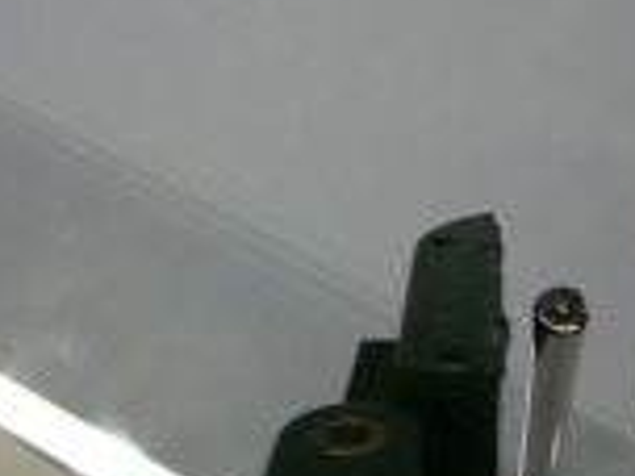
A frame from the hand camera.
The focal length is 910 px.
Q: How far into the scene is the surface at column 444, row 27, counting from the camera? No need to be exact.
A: 202 millimetres.
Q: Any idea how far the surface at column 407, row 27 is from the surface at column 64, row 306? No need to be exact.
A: 92 millimetres.
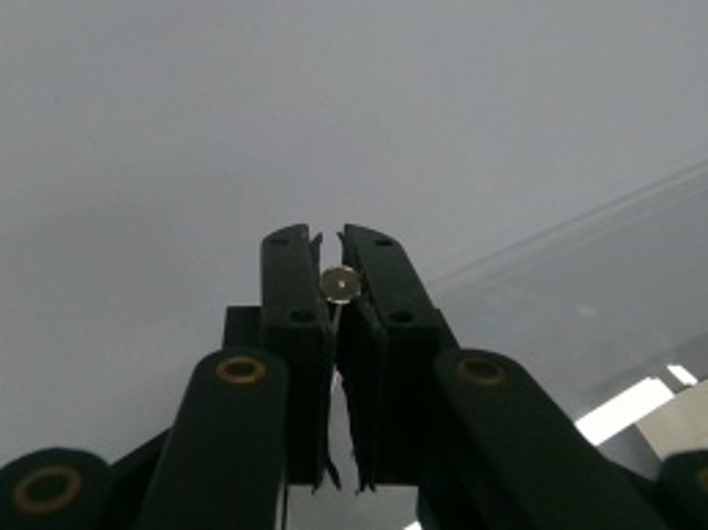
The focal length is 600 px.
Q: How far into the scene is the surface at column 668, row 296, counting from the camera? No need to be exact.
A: 178 millimetres.
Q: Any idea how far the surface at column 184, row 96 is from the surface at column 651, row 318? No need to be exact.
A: 142 millimetres.
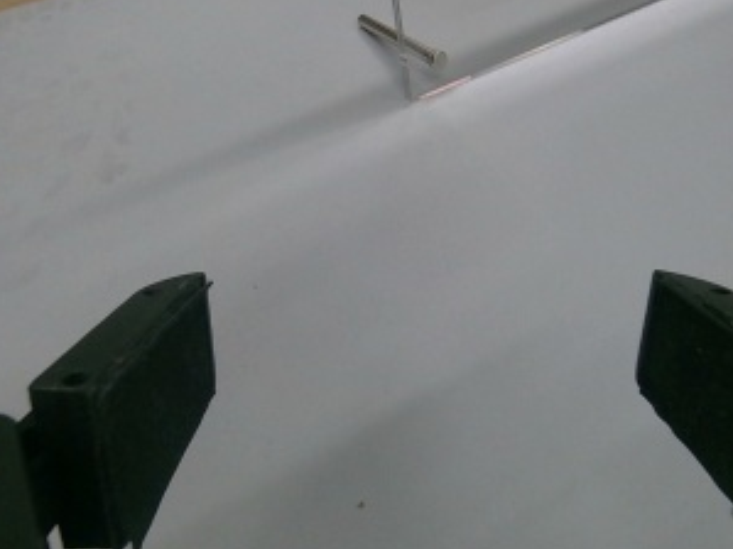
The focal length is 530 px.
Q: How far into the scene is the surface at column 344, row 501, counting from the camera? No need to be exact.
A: 136 millimetres.
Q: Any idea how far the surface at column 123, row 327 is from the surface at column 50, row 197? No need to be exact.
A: 169 millimetres.
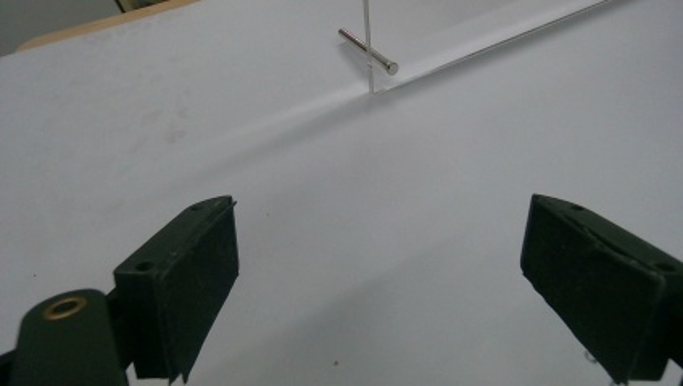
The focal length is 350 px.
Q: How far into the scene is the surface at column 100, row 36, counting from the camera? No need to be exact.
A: 303 millimetres.
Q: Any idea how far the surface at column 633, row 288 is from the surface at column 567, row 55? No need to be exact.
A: 234 millimetres.
